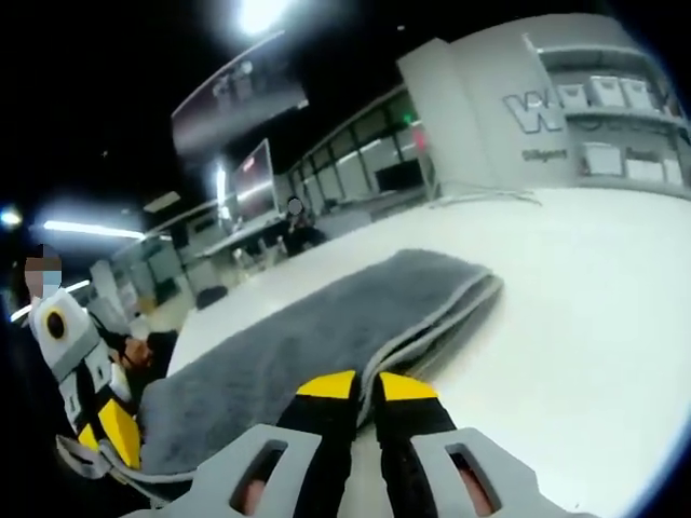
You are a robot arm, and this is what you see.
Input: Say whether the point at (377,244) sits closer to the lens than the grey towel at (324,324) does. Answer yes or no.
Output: no
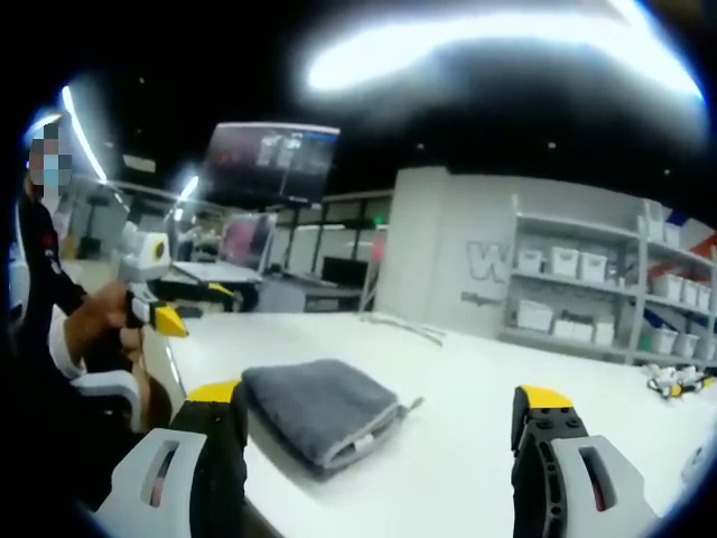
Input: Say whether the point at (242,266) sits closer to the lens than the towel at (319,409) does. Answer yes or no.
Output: no
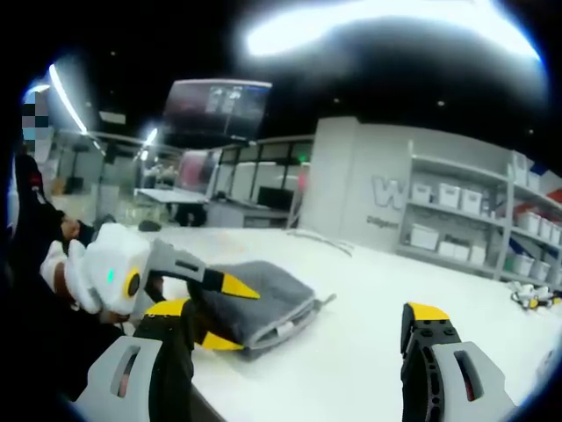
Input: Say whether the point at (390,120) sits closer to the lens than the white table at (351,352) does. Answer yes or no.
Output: no
